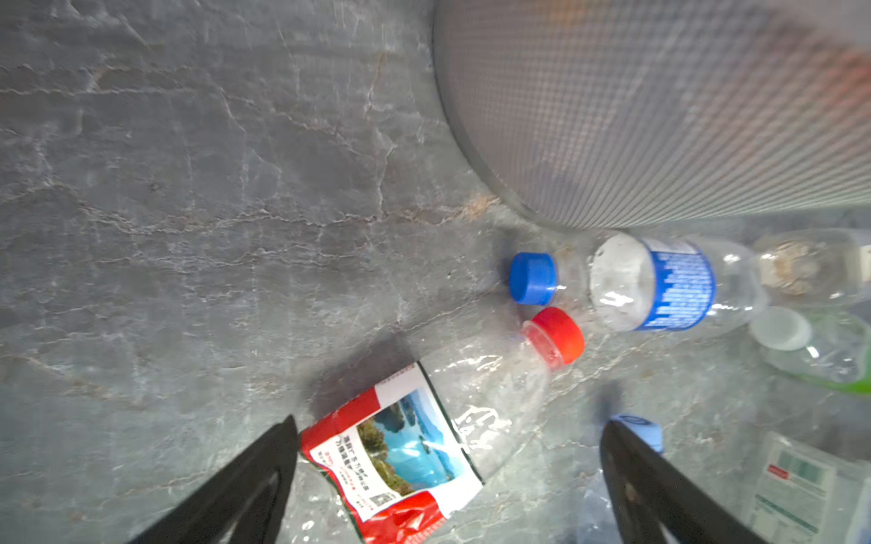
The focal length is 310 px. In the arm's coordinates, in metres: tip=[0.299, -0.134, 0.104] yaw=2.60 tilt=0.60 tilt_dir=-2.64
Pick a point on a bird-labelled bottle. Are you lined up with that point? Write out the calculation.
Bird-labelled bottle: at (636, 284)
Spot straight below the gripper: (400, 386)
Offset right in the image ≈ 0.134 m
Offset up in the image ≈ 0.045 m
Image right, in the arm's axes = (cos(yaw), sin(yaw)) = (cos(2.60), sin(2.60)) = (-0.857, 0.516)
Image up, in the arm's axes = (-sin(yaw), cos(yaw)) = (-0.516, -0.857)
Move = offset right * image right + offset up * image up = 0.134 * (-0.857, 0.516) + 0.045 * (-0.516, -0.857) = (-0.138, 0.031) m
Goal = tip + move = (0.299, -0.134) + (-0.138, 0.031) = (0.161, -0.103) m
Length of the move = sqrt((-0.138)^2 + 0.031^2) = 0.141 m
Lined up (within 0.02 m)? 0.141 >= 0.02, so no
